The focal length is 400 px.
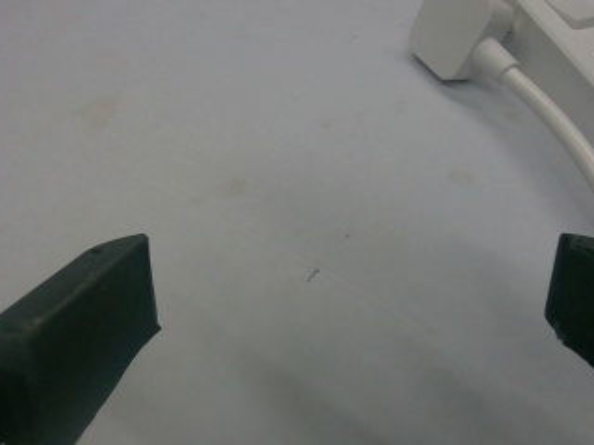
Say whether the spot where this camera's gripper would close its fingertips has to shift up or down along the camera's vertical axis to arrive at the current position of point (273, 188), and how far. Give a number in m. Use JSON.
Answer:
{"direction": "up", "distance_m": 0.020}

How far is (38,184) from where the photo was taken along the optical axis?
0.574 ft

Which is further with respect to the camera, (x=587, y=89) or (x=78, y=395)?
(x=587, y=89)

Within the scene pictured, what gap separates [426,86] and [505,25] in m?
0.039

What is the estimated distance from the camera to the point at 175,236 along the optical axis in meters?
0.154

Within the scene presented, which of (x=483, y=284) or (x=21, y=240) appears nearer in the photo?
(x=483, y=284)

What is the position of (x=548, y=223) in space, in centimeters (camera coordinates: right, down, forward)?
(9.0, 0.0, 14.1)

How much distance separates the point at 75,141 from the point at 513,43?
0.675 ft

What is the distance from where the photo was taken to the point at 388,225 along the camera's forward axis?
147 millimetres

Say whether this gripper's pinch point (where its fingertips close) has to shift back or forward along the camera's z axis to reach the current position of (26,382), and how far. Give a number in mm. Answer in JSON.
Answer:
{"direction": "back", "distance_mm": 53}

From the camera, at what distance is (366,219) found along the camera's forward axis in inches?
5.88

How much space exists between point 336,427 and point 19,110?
207mm

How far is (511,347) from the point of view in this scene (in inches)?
4.73

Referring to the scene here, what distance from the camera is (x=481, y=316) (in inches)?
4.96

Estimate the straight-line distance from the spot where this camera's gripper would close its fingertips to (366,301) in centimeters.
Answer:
3.0

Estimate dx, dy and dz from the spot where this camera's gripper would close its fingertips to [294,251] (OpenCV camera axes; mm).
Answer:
(-14, 4, 34)

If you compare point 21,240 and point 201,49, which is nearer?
point 21,240

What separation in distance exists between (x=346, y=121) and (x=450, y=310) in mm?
92

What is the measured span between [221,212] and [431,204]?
0.080 meters

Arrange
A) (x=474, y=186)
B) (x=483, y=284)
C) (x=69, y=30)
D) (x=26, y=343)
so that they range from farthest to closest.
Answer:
(x=69, y=30) → (x=474, y=186) → (x=483, y=284) → (x=26, y=343)

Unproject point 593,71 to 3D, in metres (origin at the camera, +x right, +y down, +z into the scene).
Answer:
(0.110, -0.056, 0.144)

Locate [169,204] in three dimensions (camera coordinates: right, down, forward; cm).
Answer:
(-5.0, -0.7, 16.2)

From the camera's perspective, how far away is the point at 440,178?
156mm

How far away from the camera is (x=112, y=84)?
0.207 metres

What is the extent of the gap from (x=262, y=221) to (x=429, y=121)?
0.085 meters

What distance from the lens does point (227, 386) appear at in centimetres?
12.3

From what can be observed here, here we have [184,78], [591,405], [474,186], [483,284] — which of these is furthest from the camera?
[184,78]
